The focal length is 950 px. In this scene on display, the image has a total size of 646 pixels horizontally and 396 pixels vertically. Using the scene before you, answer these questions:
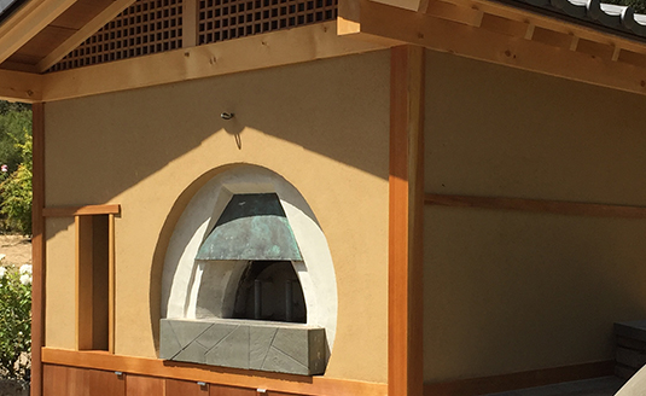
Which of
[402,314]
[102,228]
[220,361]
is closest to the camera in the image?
[402,314]

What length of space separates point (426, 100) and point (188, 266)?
234cm

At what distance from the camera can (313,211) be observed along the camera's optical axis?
6167 millimetres

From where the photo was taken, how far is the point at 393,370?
5.58 meters

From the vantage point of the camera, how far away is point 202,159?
268 inches

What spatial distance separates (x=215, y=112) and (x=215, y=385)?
6.31ft

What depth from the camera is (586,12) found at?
5505mm

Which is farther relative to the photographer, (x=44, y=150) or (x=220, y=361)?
(x=44, y=150)

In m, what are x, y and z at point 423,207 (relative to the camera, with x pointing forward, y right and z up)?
(5.61, 0.59, -0.06)

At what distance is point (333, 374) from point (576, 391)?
1.60m

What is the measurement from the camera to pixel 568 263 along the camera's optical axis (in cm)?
662

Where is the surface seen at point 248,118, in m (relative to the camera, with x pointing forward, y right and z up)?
(6.50, -0.51, 0.53)

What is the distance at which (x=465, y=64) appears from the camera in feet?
19.5

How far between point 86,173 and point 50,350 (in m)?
1.55

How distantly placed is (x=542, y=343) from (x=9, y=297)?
6.85m

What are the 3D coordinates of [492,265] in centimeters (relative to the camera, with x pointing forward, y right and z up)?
(608, 108, -43)

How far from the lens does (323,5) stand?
20.1ft

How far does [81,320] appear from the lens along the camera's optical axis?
7.73 metres

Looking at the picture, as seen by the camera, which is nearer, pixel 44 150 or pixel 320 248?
pixel 320 248

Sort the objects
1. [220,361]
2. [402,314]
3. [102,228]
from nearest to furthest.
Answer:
1. [402,314]
2. [220,361]
3. [102,228]

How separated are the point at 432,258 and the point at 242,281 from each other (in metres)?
2.02

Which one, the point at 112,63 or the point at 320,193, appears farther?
the point at 112,63

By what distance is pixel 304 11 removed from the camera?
6261 mm
